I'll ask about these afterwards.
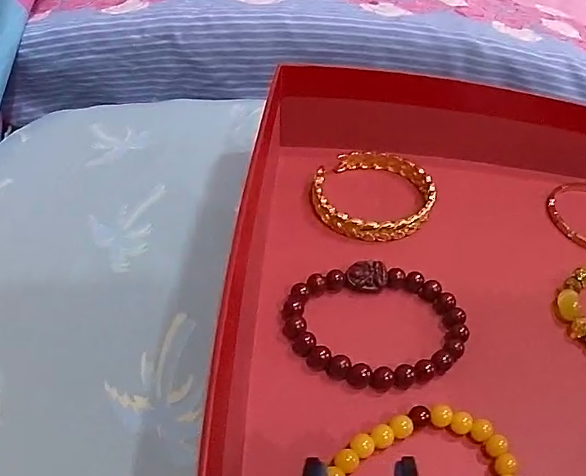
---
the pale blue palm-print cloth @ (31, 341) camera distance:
18 cm
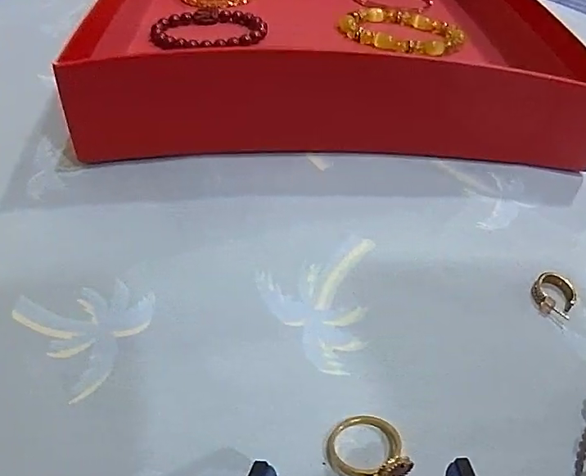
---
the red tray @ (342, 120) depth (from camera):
20 cm
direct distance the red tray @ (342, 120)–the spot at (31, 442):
16 cm
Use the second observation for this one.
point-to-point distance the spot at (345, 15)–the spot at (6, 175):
22 cm
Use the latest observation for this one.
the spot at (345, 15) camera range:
30 cm
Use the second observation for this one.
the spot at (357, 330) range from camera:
16 cm
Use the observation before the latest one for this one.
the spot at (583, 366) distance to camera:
17 cm
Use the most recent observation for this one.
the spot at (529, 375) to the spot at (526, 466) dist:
3 cm
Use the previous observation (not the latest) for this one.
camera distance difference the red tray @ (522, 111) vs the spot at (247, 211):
8 cm
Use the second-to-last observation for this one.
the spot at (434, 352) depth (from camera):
18 cm
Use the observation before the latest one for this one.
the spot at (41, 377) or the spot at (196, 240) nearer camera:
the spot at (41, 377)
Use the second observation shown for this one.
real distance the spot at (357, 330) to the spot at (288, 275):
3 cm
